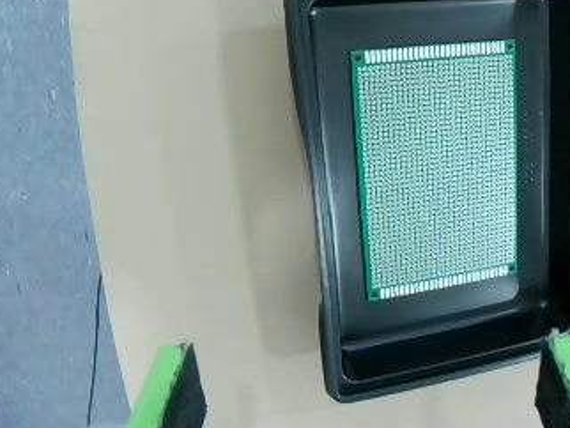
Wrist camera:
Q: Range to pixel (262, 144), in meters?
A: 0.277 meters.
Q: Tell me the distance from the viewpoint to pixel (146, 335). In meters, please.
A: 0.295 meters.
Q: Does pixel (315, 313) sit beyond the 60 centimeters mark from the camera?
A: Nope.
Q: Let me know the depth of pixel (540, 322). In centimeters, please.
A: 30.8 centimeters.
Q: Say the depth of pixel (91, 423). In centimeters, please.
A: 132.1 centimeters.
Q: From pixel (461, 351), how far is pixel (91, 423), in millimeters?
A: 1211 millimeters.
